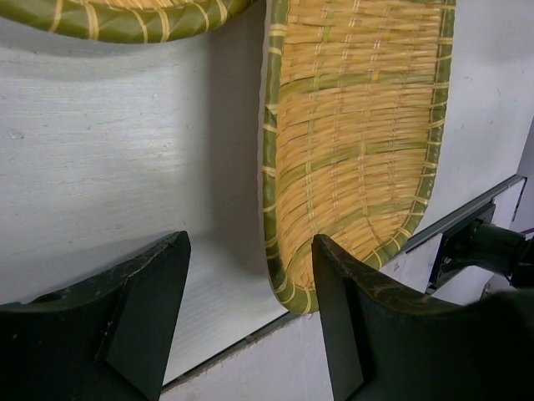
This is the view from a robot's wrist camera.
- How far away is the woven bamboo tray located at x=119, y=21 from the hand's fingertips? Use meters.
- 0.096 m
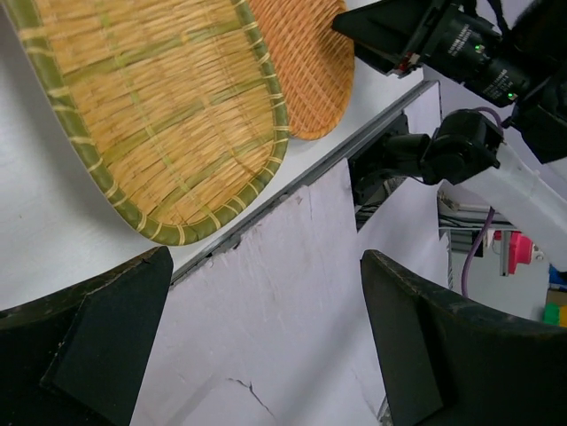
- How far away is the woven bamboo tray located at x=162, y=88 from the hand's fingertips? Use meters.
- 0.142 m
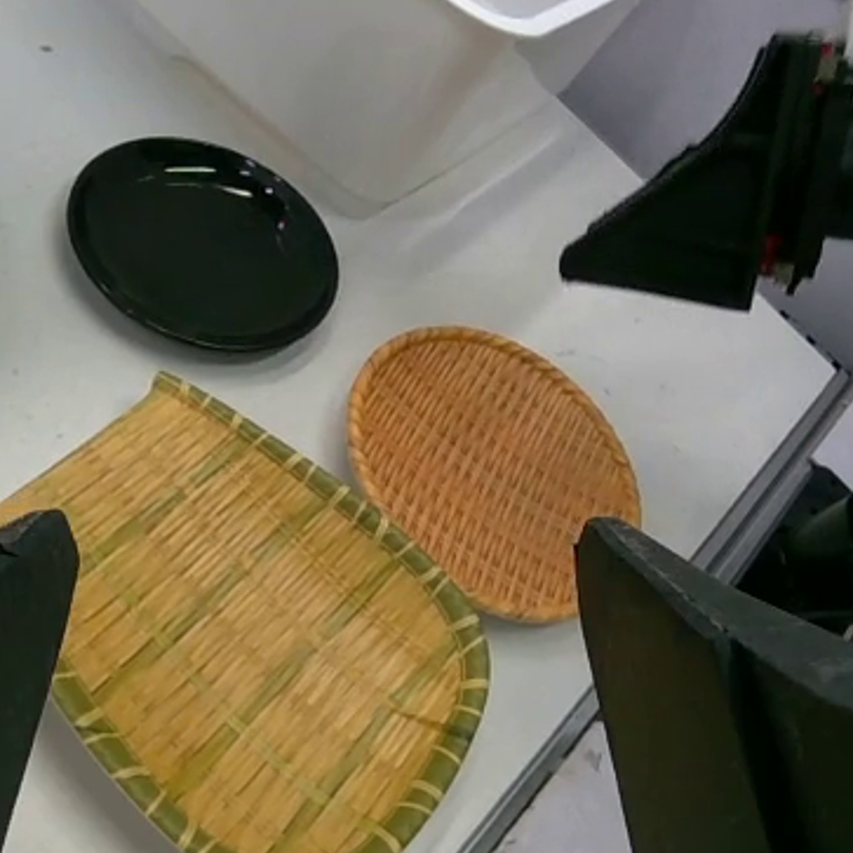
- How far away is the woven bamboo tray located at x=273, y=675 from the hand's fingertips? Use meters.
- 0.249 m
